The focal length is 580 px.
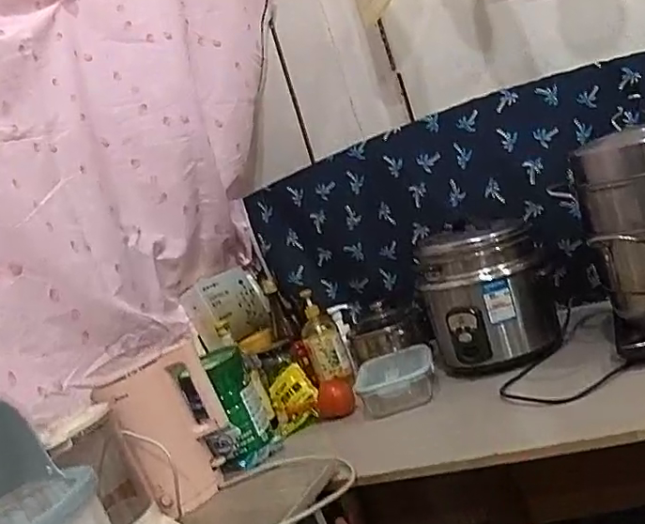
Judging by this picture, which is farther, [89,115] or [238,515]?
[89,115]

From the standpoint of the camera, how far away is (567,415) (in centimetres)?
74.7

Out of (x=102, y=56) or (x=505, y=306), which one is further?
(x=102, y=56)

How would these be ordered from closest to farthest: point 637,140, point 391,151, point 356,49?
point 637,140 < point 391,151 < point 356,49

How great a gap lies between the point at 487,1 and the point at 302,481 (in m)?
1.130

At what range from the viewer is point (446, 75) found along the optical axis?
134.2 centimetres

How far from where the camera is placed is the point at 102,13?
1.190 m

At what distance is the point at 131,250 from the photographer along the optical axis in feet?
3.875

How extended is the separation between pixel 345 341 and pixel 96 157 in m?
0.687

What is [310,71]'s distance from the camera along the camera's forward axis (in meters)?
1.488

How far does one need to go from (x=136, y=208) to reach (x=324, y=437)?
0.633m

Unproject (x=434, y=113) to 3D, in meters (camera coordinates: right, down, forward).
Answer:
(0.250, -0.367, 1.371)

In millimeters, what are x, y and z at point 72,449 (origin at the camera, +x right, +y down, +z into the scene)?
(-351, 224, 714)

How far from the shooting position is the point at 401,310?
131.3 cm

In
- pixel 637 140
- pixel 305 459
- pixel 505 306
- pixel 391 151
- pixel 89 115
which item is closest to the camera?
pixel 637 140

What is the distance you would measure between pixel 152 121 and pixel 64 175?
0.272 metres

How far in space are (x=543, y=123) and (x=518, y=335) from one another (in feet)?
1.559

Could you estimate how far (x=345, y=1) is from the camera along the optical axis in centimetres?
141.6

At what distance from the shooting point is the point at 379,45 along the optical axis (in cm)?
139.8

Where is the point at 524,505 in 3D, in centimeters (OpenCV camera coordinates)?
(32.1, 39.1, 83.9)

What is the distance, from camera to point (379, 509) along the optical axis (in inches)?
37.44

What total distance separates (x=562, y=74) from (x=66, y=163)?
1001mm

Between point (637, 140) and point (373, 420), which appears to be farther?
point (373, 420)
